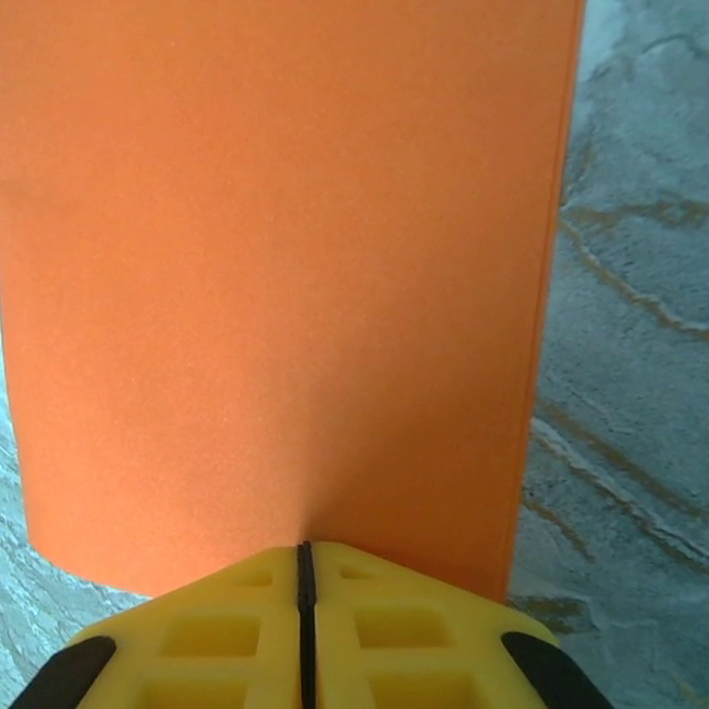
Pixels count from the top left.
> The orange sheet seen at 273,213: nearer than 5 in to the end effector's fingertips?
yep
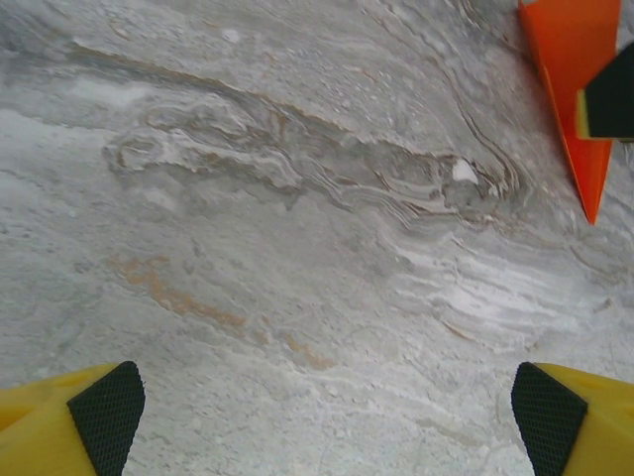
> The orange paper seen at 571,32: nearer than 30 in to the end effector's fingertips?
yep
